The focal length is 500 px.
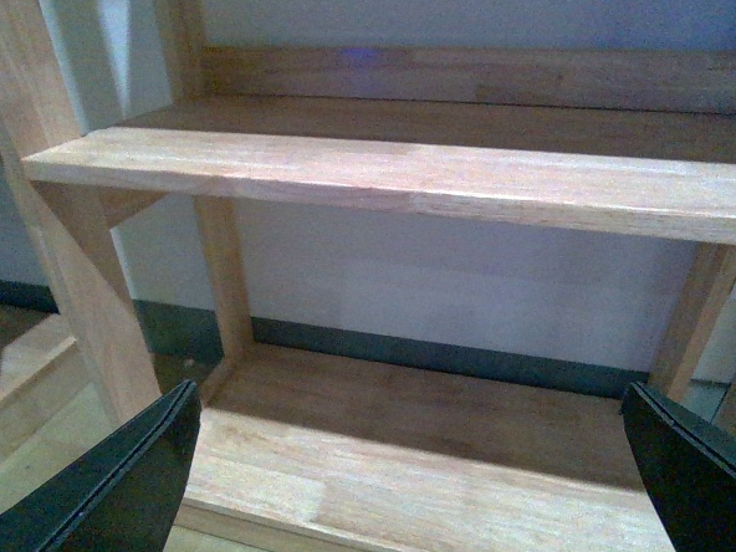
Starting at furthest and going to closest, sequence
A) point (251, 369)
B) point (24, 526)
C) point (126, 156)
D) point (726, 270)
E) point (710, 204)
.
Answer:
1. point (251, 369)
2. point (726, 270)
3. point (126, 156)
4. point (710, 204)
5. point (24, 526)

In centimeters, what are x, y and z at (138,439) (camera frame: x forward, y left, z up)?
(7.8, 3.7, -2.6)

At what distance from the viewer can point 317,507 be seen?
59.7cm

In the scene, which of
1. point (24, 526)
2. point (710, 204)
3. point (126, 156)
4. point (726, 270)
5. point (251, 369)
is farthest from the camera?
point (251, 369)

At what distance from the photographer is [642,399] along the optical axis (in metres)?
0.093

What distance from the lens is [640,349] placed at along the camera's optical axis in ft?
2.276

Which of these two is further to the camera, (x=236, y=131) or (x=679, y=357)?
(x=679, y=357)

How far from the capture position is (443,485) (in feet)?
2.038

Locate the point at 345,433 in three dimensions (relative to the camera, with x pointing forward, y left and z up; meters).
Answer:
(0.699, 0.033, -0.225)

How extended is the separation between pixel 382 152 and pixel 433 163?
0.050 metres

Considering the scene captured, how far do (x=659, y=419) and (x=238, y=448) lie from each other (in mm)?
671

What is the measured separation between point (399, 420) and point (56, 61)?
58.2 centimetres

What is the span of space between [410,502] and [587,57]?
21.40 inches

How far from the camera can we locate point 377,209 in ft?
1.119

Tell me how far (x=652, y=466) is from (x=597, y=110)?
52.3cm

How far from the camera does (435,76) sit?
56.5 cm

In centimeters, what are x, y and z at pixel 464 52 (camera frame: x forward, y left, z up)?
(54.5, -10.5, 24.4)

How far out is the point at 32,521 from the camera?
0.203ft

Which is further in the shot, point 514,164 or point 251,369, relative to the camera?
point 251,369

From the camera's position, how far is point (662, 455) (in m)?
0.087

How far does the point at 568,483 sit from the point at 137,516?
25.85 inches

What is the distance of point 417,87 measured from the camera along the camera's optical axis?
57.6cm

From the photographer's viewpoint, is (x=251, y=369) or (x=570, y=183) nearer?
(x=570, y=183)
